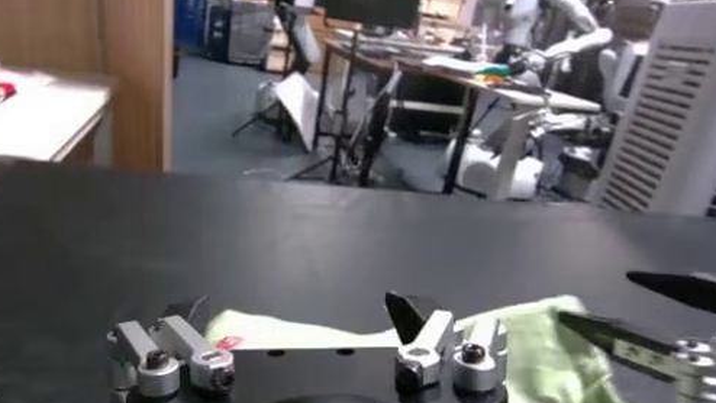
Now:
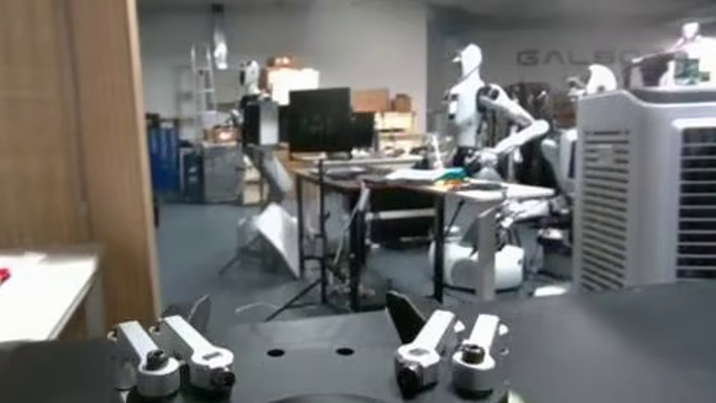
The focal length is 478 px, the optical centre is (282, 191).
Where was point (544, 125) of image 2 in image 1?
[607, 34]
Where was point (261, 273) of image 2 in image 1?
[274, 140]
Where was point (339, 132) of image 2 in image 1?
[383, 4]
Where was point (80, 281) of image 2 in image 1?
[89, 111]
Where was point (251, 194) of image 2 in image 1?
[275, 61]
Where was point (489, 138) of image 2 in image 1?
[541, 39]
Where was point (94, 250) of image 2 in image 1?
[107, 82]
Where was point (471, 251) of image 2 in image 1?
[492, 155]
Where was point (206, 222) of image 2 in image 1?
[226, 81]
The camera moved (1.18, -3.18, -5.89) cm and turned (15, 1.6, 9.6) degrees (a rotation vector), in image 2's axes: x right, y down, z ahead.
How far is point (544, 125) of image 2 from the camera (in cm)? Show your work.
Same point in image 1: (607, 34)
Lens distortion: small
Without the rotation = (607, 34) rotated by (-15, -1.6, -9.6) degrees = (551, 119)
Shift in x = 551 - 544 = 7 px, too small to triangulate
Depth by eye ~ 265.3 cm
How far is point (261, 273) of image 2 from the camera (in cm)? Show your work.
Same point in image 1: (274, 140)
Lens distortion: small
Without the rotation = (274, 140) rotated by (-15, -1.6, -9.6) degrees = (263, 269)
Shift in y = 269 - 273 = -4 px, too small to triangulate
Depth by eye ~ 351.8 cm
